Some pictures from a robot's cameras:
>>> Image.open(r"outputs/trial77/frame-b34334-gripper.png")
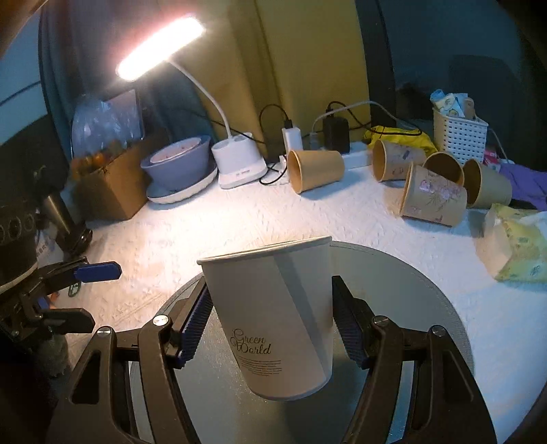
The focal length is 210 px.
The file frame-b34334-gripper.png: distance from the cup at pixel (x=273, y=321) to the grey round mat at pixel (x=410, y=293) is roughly 0.148 m
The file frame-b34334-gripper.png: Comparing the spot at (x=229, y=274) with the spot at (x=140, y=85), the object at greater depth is the spot at (x=140, y=85).
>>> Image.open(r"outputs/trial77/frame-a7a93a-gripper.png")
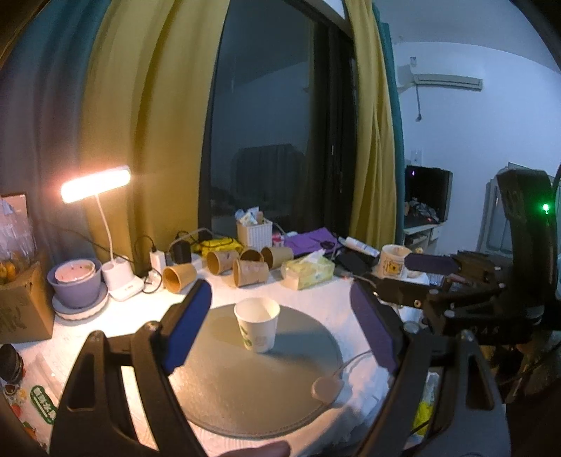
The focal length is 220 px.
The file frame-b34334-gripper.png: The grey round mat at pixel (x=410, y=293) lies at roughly 0.155 m from the camera.
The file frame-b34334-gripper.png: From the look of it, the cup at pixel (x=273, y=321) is 0.080 m from the camera.
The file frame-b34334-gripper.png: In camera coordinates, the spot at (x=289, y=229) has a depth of 0.271 m.
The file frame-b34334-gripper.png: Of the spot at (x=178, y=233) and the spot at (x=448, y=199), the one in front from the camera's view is the spot at (x=448, y=199).
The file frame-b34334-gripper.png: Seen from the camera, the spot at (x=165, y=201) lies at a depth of 0.385 m.
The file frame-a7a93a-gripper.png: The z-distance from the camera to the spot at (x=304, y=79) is 1.066 m.
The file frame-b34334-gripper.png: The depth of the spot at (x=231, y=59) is 0.305 m.
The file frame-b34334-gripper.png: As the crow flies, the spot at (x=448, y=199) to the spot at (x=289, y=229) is 0.204 m.
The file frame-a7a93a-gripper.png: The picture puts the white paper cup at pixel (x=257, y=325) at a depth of 0.305 m.
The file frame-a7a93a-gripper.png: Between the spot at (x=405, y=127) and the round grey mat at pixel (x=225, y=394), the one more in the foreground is the round grey mat at pixel (x=225, y=394).
